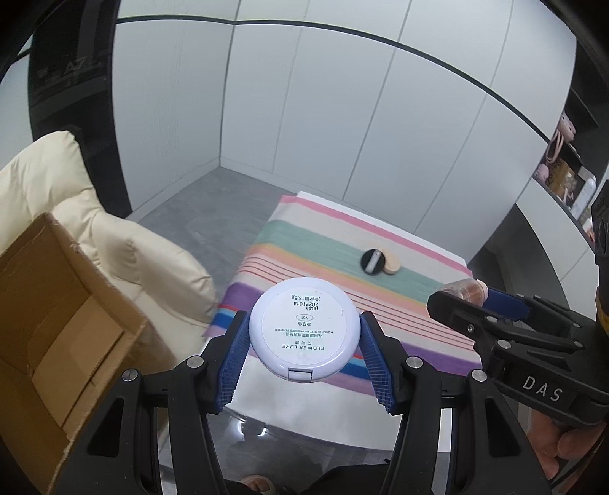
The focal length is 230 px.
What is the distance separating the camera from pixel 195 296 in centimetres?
33.2

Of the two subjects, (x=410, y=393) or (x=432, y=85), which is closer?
(x=410, y=393)

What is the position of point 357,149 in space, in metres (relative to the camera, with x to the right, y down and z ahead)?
(0.283, -0.560, 1.099)

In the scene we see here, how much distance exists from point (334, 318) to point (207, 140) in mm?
1499

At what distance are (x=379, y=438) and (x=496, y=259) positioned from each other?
2.06m

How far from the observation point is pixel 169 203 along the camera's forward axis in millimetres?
1156

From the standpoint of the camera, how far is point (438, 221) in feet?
3.79

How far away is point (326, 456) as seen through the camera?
54.7cm

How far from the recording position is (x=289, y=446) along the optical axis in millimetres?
554

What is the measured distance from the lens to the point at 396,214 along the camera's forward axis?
124.8cm

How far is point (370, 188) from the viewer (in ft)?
3.99

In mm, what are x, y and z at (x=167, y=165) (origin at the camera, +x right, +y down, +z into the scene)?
(-735, -502, 1042)

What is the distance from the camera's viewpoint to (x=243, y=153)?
1374 millimetres

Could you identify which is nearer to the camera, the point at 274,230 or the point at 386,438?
the point at 386,438

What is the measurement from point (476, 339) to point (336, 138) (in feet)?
3.97

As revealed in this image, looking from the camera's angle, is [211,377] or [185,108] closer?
[211,377]

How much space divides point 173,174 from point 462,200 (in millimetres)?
1605
